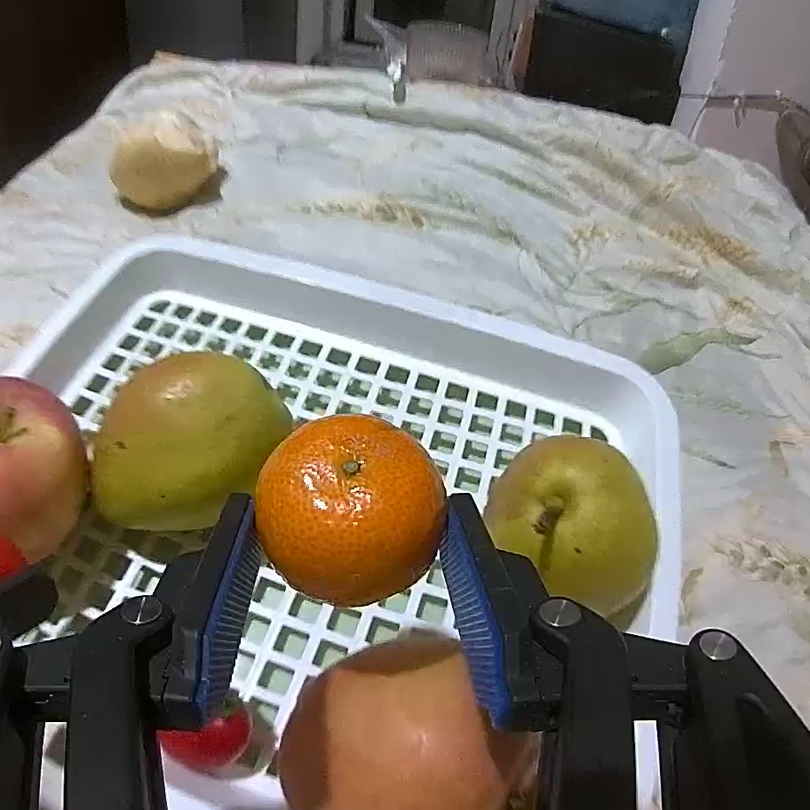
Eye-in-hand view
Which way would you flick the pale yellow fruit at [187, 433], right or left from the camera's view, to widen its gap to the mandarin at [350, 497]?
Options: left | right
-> left
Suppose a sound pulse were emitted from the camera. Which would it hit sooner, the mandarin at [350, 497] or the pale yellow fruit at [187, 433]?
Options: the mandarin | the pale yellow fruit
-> the mandarin
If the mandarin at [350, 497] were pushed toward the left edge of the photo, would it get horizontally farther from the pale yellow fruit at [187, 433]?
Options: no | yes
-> no
